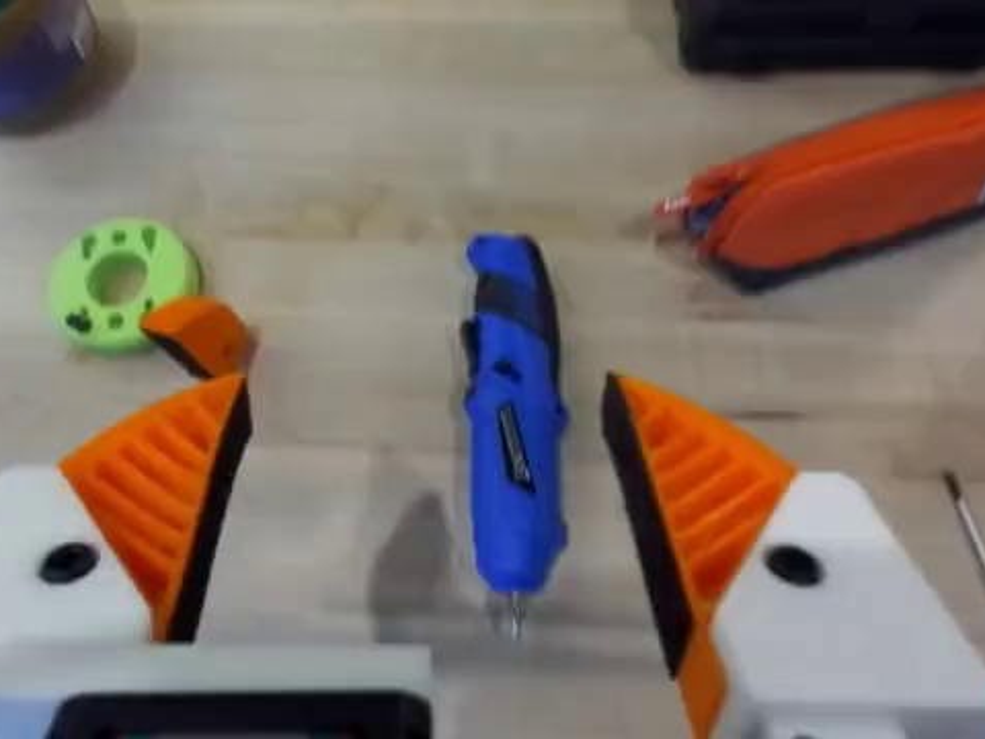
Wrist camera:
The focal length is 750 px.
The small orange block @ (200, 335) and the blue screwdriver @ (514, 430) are 171 mm apart.
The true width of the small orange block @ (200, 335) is 41 mm.
